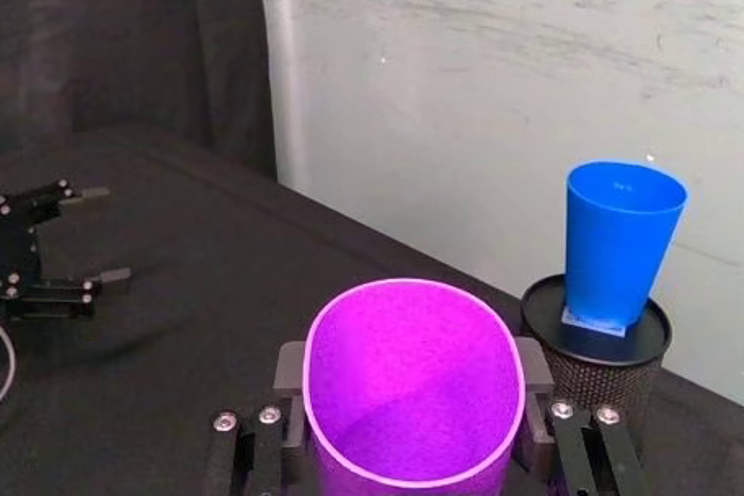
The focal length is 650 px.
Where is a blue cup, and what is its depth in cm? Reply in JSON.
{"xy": [619, 271], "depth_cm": 34.8}
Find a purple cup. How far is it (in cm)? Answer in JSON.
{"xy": [413, 371], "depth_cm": 17.2}
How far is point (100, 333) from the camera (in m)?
0.51
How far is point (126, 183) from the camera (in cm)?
74.6
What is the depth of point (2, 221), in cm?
42.2
